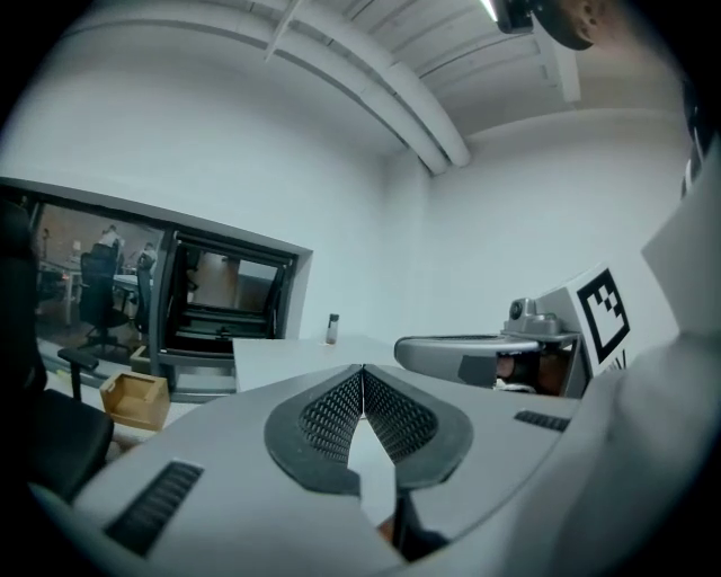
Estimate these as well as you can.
- the spot at (454, 149) → the dark bottle near (332, 328) length (mm): 1682
